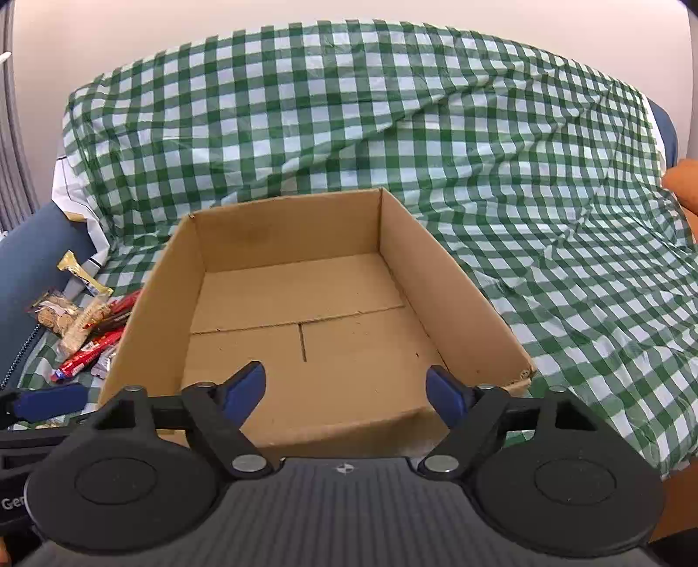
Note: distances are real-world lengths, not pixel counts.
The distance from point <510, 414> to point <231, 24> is 889 millimeters.
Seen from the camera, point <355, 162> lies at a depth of 628 millimeters.
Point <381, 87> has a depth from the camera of 572 millimeters.
